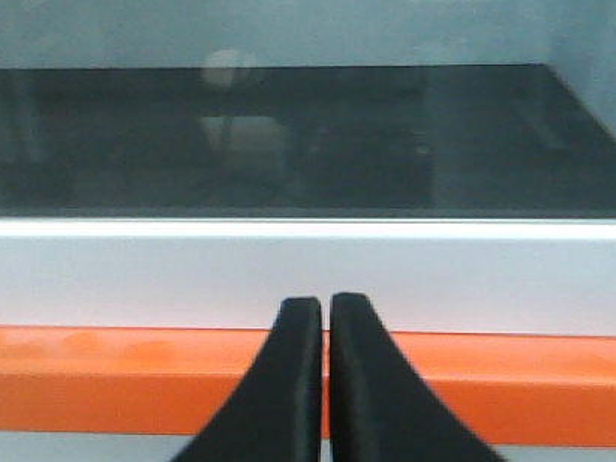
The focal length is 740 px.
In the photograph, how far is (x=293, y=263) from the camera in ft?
0.766

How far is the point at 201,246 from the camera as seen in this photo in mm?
234

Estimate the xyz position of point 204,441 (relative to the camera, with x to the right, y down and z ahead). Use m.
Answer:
(-0.011, 0.022, 0.080)

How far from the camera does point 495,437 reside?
22.7cm

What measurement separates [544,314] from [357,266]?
0.197ft

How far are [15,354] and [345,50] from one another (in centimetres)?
73.5

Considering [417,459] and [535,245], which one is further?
[535,245]

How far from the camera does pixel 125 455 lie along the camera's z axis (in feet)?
0.840

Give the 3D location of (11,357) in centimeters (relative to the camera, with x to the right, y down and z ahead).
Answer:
(-9.3, 3.9, 23.9)

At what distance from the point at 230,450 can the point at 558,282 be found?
17.3 centimetres

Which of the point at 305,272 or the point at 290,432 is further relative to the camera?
the point at 305,272

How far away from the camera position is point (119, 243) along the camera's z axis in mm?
235

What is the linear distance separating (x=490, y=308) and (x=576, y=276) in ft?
0.090

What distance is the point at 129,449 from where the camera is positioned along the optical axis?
0.256 m

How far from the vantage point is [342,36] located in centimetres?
91.1

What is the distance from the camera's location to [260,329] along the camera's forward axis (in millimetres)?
245

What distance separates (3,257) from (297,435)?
189 millimetres

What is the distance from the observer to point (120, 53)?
92.3 cm

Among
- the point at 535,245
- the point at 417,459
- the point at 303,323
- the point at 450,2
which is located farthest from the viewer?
the point at 450,2

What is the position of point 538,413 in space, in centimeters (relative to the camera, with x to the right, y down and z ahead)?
(6.8, 5.3, 22.4)

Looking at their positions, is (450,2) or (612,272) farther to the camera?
(450,2)

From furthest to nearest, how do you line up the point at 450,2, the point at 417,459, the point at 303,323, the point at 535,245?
the point at 450,2 > the point at 535,245 > the point at 303,323 > the point at 417,459
